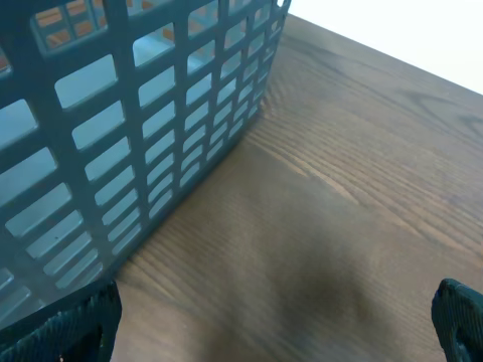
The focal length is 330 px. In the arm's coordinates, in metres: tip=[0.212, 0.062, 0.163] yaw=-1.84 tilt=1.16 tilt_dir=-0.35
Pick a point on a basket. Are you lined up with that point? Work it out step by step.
Basket: at (107, 88)
Spot straight below the gripper: below the picture
Error right in the picture ≈ -0.069 m
Error up in the picture ≈ 0.078 m
Picture right, in the arm's axes = (cos(yaw), sin(yaw)) = (cos(-1.84), sin(-1.84)) = (-0.266, -0.964)
Picture up, in the arm's axes = (-sin(yaw), cos(yaw)) = (0.964, -0.266)
Move = error right × picture right + error up × picture up = -0.069 × (-0.266, -0.964) + 0.078 × (0.964, -0.266) = (0.094, 0.046) m
Target = tip + move = (0.212, 0.062) + (0.094, 0.046) = (0.306, 0.108) m
Distance to move = √(0.094² + 0.046²) = 0.105 m
Lined up (within 0.02 m)? 0.105 ≥ 0.02, so no
